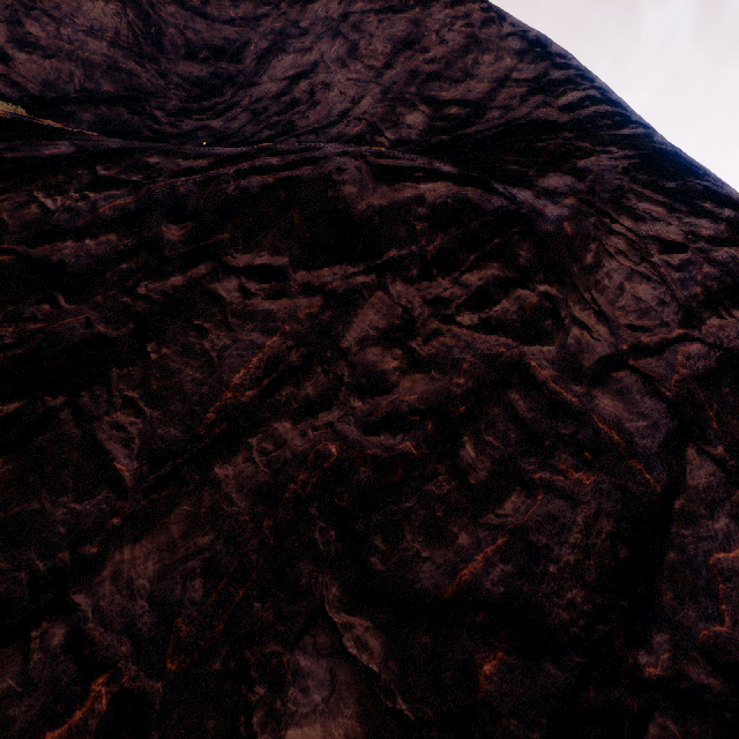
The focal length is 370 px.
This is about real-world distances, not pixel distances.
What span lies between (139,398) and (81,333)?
1.88 ft

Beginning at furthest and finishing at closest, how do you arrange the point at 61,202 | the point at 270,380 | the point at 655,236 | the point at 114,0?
the point at 114,0, the point at 655,236, the point at 61,202, the point at 270,380

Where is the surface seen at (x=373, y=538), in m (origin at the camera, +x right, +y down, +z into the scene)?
(0.02, 0.70, 1.53)

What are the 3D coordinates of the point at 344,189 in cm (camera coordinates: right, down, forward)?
(-18, -128, 264)

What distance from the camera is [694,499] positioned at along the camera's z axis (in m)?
1.71

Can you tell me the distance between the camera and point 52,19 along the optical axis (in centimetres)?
599

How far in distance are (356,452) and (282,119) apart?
6.06m

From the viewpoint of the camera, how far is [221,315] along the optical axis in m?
2.18

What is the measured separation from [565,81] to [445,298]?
5335 millimetres

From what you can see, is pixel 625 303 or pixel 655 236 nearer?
pixel 625 303

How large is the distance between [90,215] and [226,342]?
61.0 inches

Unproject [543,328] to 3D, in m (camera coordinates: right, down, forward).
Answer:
(1.05, -0.25, 2.23)

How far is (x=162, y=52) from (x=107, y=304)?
742cm

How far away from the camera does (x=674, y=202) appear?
3.28 metres

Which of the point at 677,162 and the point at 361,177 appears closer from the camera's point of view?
the point at 361,177

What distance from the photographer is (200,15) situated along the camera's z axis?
284 inches

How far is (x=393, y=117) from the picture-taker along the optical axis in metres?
5.32

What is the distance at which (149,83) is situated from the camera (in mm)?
6441

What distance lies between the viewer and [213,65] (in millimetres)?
6980

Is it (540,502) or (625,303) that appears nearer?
(540,502)

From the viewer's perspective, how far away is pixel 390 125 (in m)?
5.21

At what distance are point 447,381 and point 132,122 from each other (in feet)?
23.2

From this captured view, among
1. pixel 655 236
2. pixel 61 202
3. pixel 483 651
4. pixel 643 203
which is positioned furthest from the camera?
pixel 643 203
